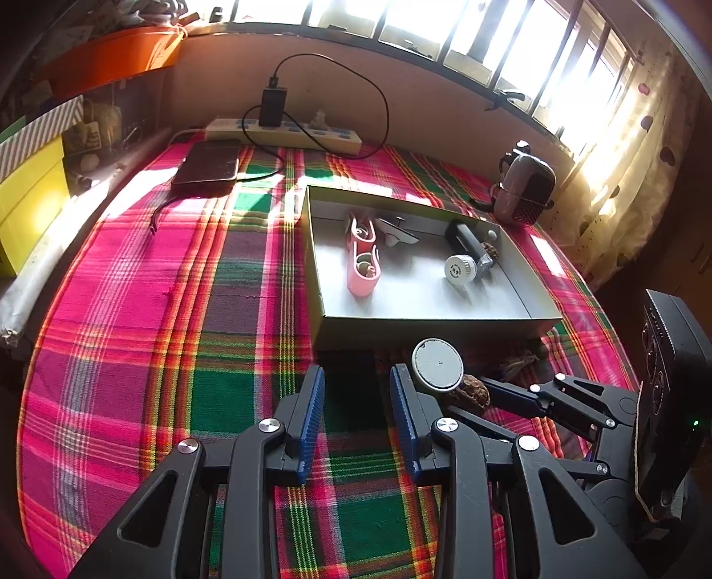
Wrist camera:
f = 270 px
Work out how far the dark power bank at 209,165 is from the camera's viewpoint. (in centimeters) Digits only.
25.9
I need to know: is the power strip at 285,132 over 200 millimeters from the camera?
yes
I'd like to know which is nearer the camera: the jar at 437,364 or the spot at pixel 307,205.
jar at 437,364
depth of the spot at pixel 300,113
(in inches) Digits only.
17.0
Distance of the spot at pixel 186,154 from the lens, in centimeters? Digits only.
29.7
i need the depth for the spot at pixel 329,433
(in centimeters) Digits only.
13.9
